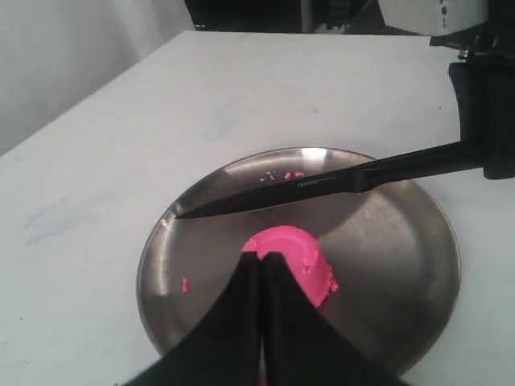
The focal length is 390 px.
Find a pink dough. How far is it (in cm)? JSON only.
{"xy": [302, 253], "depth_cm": 30.0}
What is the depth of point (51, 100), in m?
0.646
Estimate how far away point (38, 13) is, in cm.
59.5
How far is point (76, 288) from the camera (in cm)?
35.3
